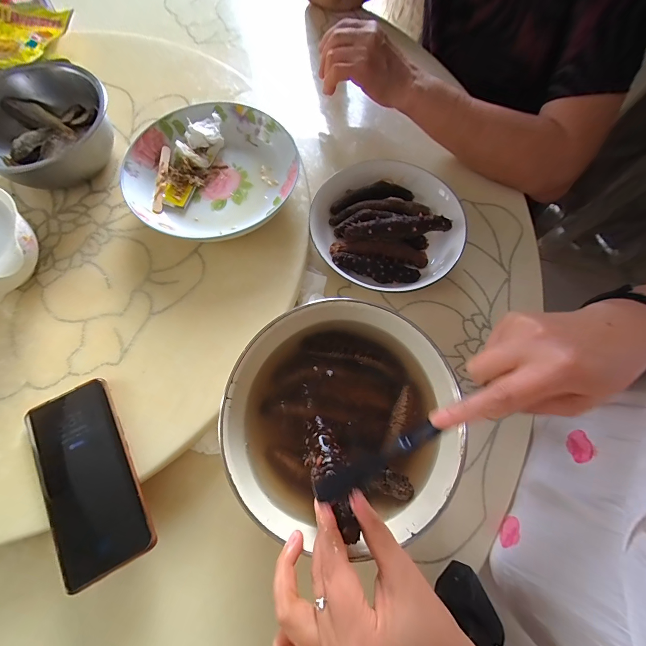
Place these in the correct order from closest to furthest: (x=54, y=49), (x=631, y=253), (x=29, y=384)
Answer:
(x=29, y=384), (x=54, y=49), (x=631, y=253)

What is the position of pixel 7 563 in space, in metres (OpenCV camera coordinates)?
(-0.297, 0.226, 0.285)

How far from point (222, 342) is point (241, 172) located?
213 millimetres

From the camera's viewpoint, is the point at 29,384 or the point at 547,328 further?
the point at 29,384

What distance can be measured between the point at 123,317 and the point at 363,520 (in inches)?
11.92

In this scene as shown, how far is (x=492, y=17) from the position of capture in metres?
0.45

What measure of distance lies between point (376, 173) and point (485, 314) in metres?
0.23

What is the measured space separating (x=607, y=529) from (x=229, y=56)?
2.423 feet

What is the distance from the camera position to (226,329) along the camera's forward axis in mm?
326

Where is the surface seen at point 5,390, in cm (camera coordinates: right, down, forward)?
(-31.2, 6.7, 29.8)

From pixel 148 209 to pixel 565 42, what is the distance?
58.1 cm

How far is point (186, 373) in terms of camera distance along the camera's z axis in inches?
12.04

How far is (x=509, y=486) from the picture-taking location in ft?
1.01

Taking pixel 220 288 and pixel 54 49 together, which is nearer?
pixel 220 288

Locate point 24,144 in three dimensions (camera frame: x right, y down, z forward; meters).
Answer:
(-0.363, -0.217, 0.369)

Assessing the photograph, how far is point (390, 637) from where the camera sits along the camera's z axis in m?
0.17

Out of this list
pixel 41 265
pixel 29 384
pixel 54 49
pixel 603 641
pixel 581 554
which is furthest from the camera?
pixel 54 49

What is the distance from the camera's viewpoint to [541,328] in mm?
202

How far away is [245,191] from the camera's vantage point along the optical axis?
365mm

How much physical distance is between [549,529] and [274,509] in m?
0.23

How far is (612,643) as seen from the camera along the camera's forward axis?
182 millimetres

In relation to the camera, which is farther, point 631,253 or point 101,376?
point 631,253

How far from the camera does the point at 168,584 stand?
0.28 metres
